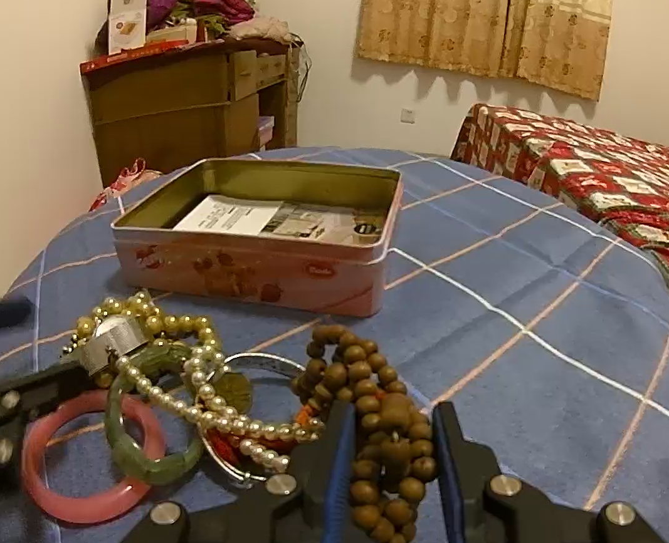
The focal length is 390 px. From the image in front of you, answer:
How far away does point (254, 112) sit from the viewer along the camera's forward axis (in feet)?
4.63

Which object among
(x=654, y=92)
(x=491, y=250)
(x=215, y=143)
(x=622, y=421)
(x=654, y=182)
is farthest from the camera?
(x=654, y=92)

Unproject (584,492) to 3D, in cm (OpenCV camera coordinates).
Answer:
(10.6, 9.4, 12.0)

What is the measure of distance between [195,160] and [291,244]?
120.7cm

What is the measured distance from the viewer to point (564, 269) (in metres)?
0.28

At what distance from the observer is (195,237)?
0.23m

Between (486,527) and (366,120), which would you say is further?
(366,120)

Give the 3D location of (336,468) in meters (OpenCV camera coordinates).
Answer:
(-0.001, 0.043, 0.078)

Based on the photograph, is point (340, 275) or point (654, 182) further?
point (654, 182)

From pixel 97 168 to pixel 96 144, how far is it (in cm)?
9.7

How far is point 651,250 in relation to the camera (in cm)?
35.2

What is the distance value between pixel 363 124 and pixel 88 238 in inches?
86.99

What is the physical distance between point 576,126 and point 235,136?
4.130 ft

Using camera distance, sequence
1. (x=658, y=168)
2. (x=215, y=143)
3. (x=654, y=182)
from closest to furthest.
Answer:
(x=654, y=182) → (x=658, y=168) → (x=215, y=143)

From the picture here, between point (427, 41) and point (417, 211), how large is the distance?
80.38 inches

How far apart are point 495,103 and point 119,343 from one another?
246.6 cm

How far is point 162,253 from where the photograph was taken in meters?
0.24

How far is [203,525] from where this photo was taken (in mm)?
61

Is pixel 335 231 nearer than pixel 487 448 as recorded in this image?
No

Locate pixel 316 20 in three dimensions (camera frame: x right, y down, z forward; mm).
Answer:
(-158, -1502, 1946)

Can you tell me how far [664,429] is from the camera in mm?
135

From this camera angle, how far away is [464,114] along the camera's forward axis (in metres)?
2.17

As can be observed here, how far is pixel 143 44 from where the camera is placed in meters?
1.08
